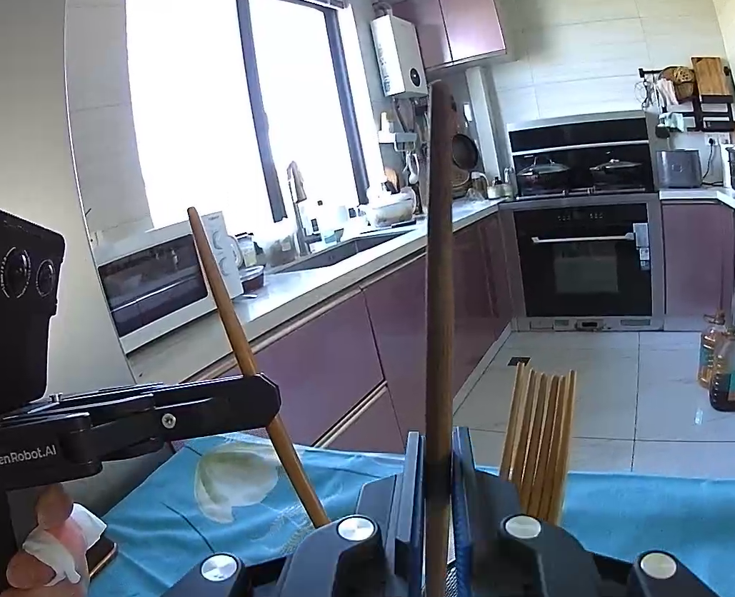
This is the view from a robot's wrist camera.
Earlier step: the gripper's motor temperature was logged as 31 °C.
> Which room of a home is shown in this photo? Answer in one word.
Kitchen
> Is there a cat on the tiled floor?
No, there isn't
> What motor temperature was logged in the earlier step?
31 °C
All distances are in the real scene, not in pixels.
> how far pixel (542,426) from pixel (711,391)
In the real scene, pixel (542,426) and pixel (711,391) are separated by 1709 millimetres, point to point.
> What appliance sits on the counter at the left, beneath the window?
A white microwave
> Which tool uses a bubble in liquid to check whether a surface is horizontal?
A spirit level
